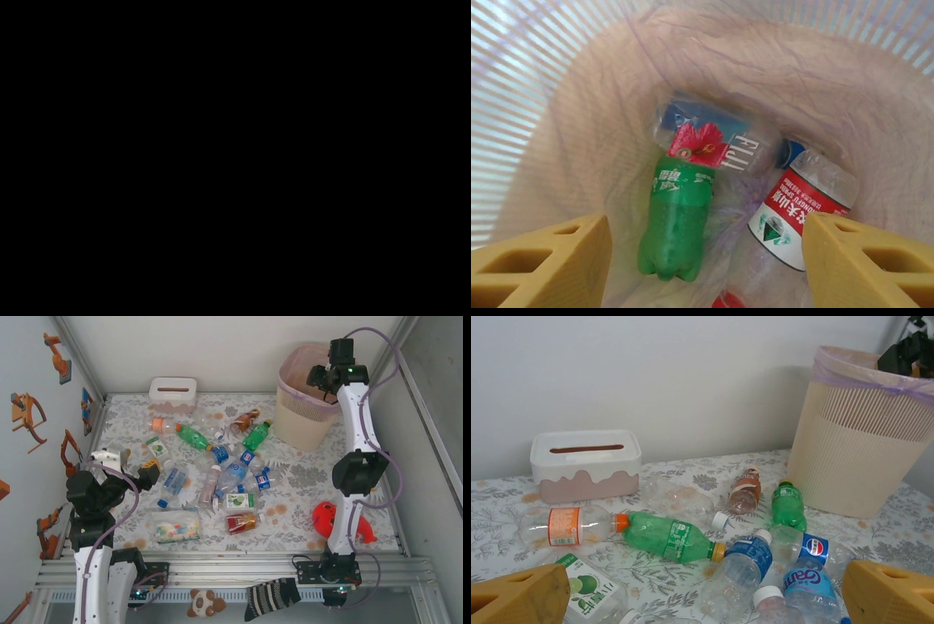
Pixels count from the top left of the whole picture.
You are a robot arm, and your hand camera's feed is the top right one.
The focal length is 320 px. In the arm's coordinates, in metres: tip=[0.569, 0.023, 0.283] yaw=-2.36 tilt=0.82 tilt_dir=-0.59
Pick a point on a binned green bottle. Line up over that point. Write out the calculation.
Binned green bottle: at (677, 223)
Spot straight below the gripper: (752, 226)
Gap right in the picture ≈ -0.071 m
Gap up in the picture ≈ 0.003 m
Picture right, in the arm's axes = (cos(yaw), sin(yaw)) = (cos(-2.36), sin(-2.36)) = (-0.710, -0.704)
Picture up, in the arm's axes = (-sin(yaw), cos(yaw)) = (0.704, -0.710)
Move = gap right × picture right + gap up × picture up = -0.071 × (-0.710, -0.704) + 0.003 × (0.704, -0.710) = (0.053, 0.048) m
New position = tip + move = (0.569, 0.023) + (0.053, 0.048) = (0.622, 0.071) m
Length of the move = √(0.053² + 0.048²) = 0.072 m
Lined up before moving (within 0.02 m)? 0.072 ≥ 0.02, so no
